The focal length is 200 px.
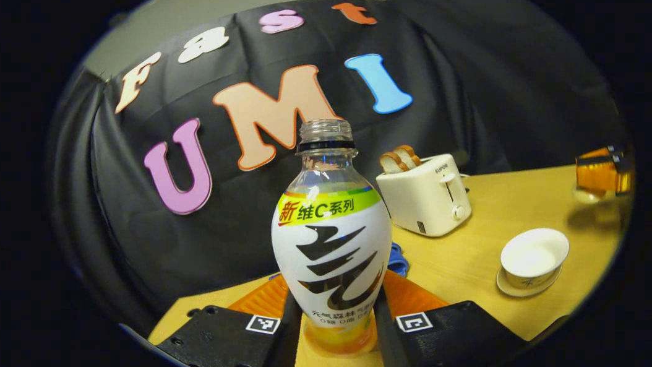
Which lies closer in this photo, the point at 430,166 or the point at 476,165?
the point at 430,166

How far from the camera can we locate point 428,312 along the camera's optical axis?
61 mm

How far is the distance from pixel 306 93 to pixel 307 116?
112 millimetres

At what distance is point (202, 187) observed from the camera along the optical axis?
0.621 m

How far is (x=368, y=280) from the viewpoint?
8.1 centimetres

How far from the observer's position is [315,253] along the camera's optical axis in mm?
75

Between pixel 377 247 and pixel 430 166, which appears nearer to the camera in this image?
pixel 377 247

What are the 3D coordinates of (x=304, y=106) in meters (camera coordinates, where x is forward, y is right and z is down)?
(0.675, -0.082, -0.321)

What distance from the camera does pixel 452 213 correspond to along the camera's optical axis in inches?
14.53

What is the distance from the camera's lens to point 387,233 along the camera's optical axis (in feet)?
0.283

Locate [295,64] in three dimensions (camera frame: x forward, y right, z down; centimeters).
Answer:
(67.9, -13.6, -56.1)

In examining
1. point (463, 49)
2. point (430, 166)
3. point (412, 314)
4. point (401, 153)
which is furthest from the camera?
point (463, 49)

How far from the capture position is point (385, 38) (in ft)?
2.466

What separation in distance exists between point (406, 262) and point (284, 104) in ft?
2.209

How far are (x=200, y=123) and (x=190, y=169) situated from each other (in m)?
0.206

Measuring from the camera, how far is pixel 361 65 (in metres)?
0.728

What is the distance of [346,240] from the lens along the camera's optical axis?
0.074m

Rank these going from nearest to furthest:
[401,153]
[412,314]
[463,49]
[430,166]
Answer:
[412,314]
[430,166]
[401,153]
[463,49]

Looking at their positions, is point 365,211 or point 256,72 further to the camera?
point 256,72

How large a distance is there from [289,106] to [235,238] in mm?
574

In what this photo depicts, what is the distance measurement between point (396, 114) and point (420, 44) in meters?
0.570

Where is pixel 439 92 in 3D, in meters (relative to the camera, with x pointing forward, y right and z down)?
(0.725, 0.525, -0.484)

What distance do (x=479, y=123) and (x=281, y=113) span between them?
0.927 meters
